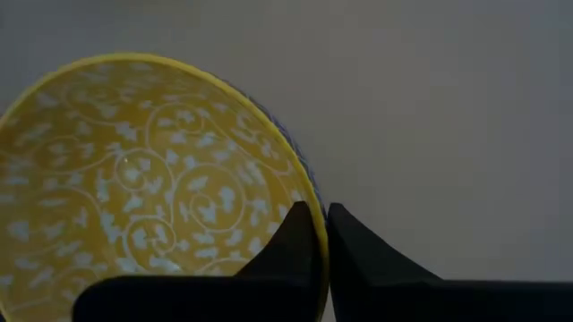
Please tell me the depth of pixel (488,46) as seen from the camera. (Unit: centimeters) 17.3
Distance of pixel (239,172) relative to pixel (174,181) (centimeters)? 3.2
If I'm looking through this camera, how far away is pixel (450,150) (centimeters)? 17.6
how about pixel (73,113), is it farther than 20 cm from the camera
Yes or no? no
